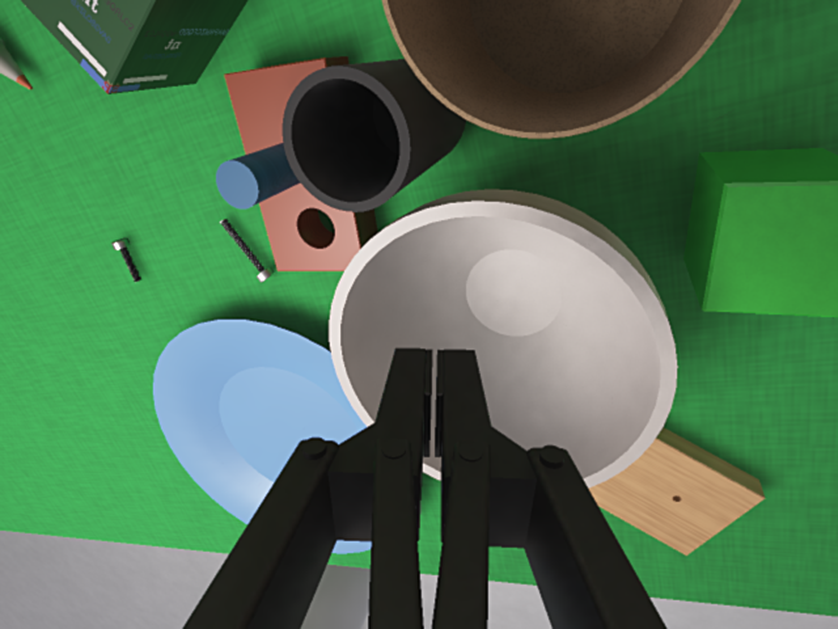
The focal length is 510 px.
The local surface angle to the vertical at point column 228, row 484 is 71°.
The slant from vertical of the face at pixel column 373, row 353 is 13°.
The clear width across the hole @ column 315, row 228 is 2 cm.
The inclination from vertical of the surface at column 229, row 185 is 90°.
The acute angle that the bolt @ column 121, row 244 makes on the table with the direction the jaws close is 78°.
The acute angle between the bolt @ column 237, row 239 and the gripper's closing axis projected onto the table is 53°.
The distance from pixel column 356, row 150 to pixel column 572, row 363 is 14 cm.
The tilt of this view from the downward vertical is 34°.
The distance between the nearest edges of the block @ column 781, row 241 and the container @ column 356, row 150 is 9 cm.
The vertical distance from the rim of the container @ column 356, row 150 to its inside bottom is 7 cm.
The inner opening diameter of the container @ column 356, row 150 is 4 cm.
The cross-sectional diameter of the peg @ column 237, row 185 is 2 cm.
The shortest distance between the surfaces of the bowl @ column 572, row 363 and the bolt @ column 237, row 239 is 8 cm.
